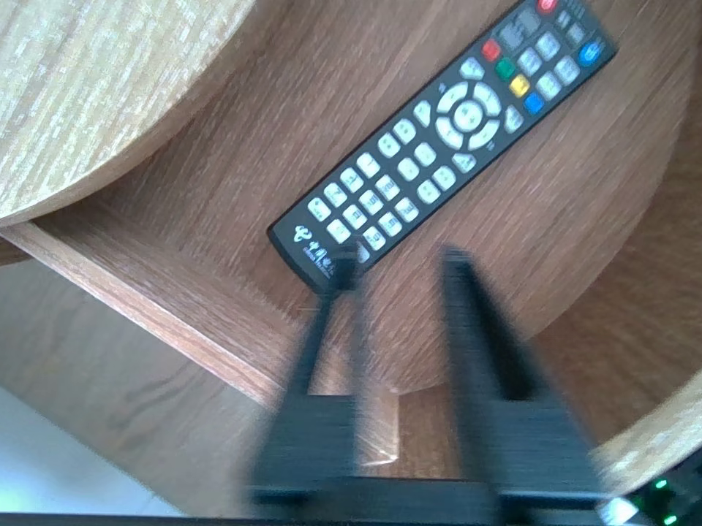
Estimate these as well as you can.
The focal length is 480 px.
(1) Distance of the spot at pixel <323, 226> from the lens?
Solution: ~245 millimeters.
(2) Estimate the camera's range to the spot at pixel <120, 482>.
Solution: ~846 millimeters.
(3) Say the depth of the spot at pixel <199, 416>.
Solution: ~806 millimeters.
(4) I'd like the distance from the camera to the black remote control at <436, 138>.
Solution: ~237 millimeters.
(5) What's the distance from my viewpoint to the spot at pixel <570, 238>?
Solution: ~258 millimeters.
